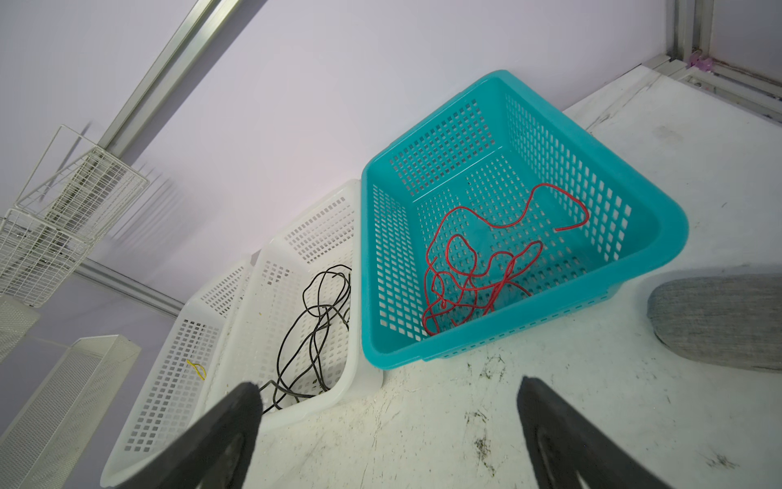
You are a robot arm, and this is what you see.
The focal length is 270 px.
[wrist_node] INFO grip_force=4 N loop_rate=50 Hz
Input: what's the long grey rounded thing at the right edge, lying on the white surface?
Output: Not sure what it is exactly, it looks like a grey, fabric-like object with a rounded end.
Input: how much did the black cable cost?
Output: can't tell from a photo
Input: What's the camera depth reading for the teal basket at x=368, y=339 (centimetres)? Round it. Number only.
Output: 27
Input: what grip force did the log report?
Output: 4 N
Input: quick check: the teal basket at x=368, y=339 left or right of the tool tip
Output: left
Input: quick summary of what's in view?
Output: A gripper's dark fingers over a worn white surface with plastic baskets holding cords, a grey rounded object at the right, and white wire racks at the left.
